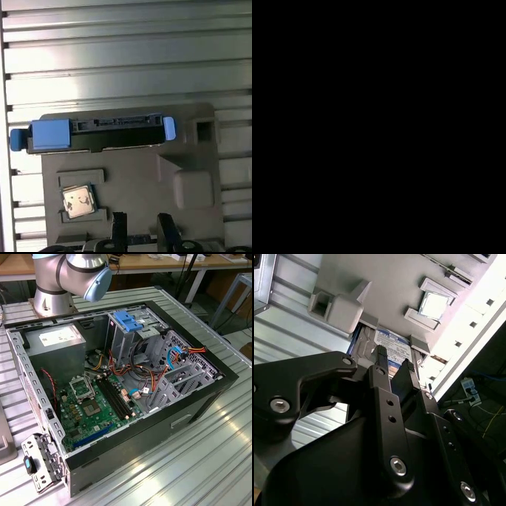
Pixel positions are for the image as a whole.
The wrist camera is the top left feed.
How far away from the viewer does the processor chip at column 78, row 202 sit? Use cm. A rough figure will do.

approx. 34 cm

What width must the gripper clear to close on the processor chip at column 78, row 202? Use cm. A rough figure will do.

approx. 3 cm

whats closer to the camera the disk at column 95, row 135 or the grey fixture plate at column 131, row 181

the disk

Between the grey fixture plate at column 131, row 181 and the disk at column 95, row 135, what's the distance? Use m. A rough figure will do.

approx. 0.16 m

